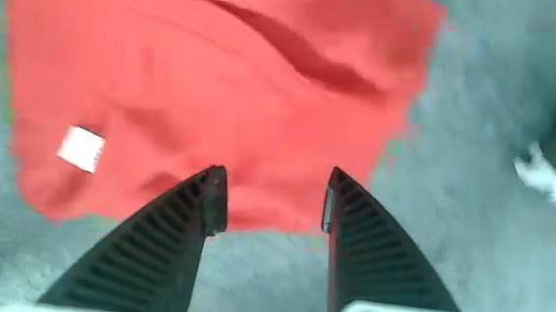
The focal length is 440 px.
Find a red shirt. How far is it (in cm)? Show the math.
Position in the image: (200, 62)
Endpoints: (8, 45), (426, 70)
Size in the image = sqrt((426 - 8)**2 + (70 - 45)**2) = 419 px
Real size ~ 19.0 cm
Distance from the camera = focal length * real size / size in the image = 440 * 19.0 / 419 = 20.0 cm
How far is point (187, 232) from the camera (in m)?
0.104
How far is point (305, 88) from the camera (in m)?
0.206
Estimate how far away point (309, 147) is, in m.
0.221
